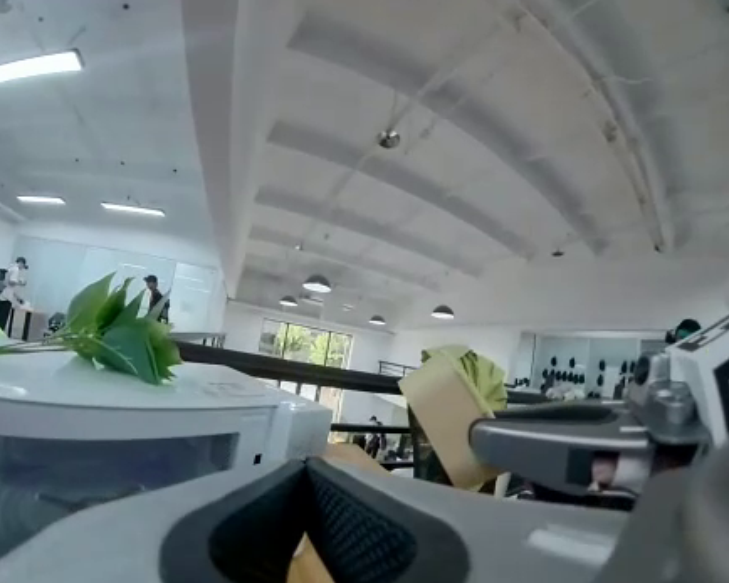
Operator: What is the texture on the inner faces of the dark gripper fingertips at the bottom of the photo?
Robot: small raised grid pattern
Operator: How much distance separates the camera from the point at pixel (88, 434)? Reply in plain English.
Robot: Its depth is about 0.10 m.
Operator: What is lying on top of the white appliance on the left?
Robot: a sprig of green leaves
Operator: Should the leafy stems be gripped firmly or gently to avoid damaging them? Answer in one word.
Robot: gently
